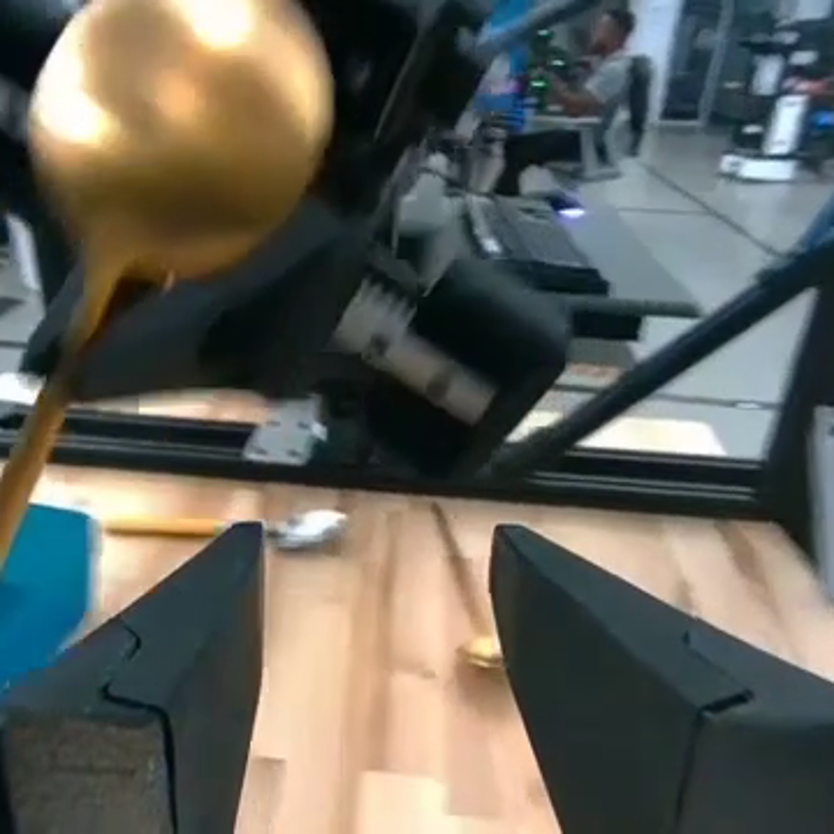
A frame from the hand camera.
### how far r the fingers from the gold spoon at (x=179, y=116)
about 79 mm

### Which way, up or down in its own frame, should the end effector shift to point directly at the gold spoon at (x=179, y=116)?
up

